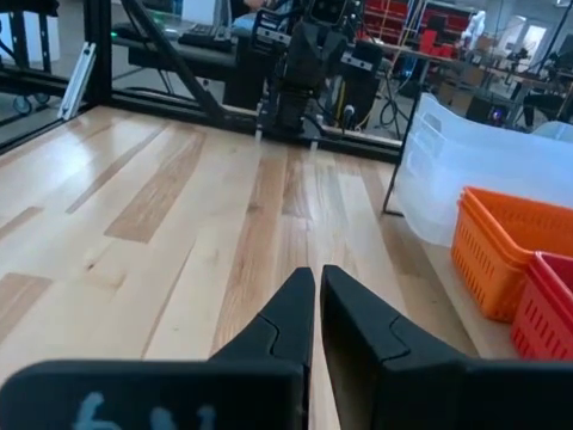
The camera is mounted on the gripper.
**Can you tell how much farther the camera is from the spot at pixel [411, 30] than from the spot at pixel [28, 260]?
[1] 387.8 cm [2] 622.6 cm**
[1]

**The spot at pixel [266, 268] from the spot at pixel [493, 20], distance?
[1] 70.8 cm [2] 132.1 cm [3] 459.4 cm [4] 246.3 cm**
[3]

**How far back from the lens is the spot at pixel [540, 269]?
[1] 52.1 cm [2] 26.7 cm**
[2]

**farther from camera: the spot at pixel [238, 294] or the spot at pixel [493, 20]?
[1] the spot at pixel [238, 294] [2] the spot at pixel [493, 20]**
[2]

**How much deeper does the spot at pixel [266, 268] sit in the image than the spot at pixel [554, 339]?
[1] 7.8 cm [2] 26.0 cm [3] 14.3 cm**
[3]

**How far is the spot at pixel [554, 339] to the spot at pixel [238, 294]?
[1] 37.5 cm [2] 24.0 cm**
[2]

**What distance separates the spot at pixel [411, 30] from the spot at pixel [540, 269]?
[1] 218.9 cm [2] 459.7 cm**
[2]

